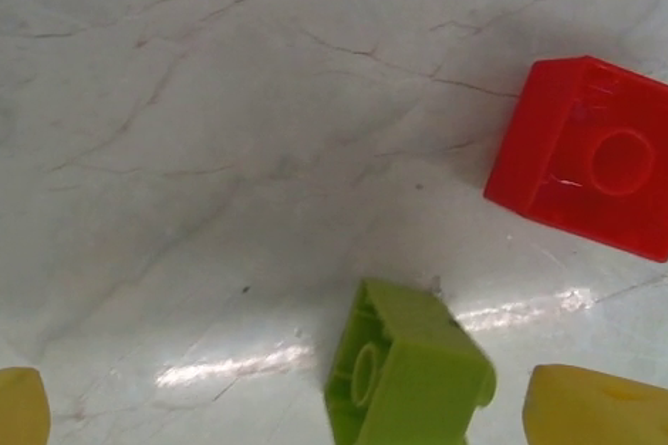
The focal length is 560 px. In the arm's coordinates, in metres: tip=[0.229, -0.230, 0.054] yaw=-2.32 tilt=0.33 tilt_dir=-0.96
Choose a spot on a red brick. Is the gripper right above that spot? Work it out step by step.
Red brick: pixel (609, 158)
Spot straight below the gripper: (272, 314)
Gap right in the image ≈ 0.066 m
Gap up in the image ≈ 0.037 m
Image right, in the arm's axes = (cos(yaw), sin(yaw)) = (cos(-2.32), sin(-2.32)) = (-0.681, -0.732)
Image up, in the arm's axes = (-sin(yaw), cos(yaw)) = (0.732, -0.681)
Move = gap right · image right + gap up · image up = 0.066 · (-0.681, -0.732) + 0.037 · (0.732, -0.681) = (-0.018, -0.074) m
Goal = tip + move = (0.229, -0.230) + (-0.018, -0.074) = (0.211, -0.304) m
Distance to move = √((-0.018)² + (-0.074)²) = 0.076 m
Lined up (within 0.02 m)? 0.076 ≥ 0.02, so no
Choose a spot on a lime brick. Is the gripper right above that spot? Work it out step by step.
Lime brick: pixel (410, 408)
Spot straight below the gripper: (272, 314)
Gap right in the image ≈ 0.024 m
Gap up in the image ≈ -0.007 m
Image right, in the arm's axes = (cos(yaw), sin(yaw)) = (cos(-2.32), sin(-2.32)) = (-0.681, -0.732)
Image up, in the arm's axes = (-sin(yaw), cos(yaw)) = (0.732, -0.681)
Move = gap right · image right + gap up · image up = 0.024 · (-0.681, -0.732) + (-0.007) · (0.732, -0.681) = (-0.021, -0.013) m
Goal = tip + move = (0.229, -0.230) + (-0.021, -0.013) = (0.208, -0.243) m
Distance to move = √((-0.021)² + (-0.013)²) = 0.025 m
Lined up (within 0.02 m)? 0.025 ≥ 0.02, so no
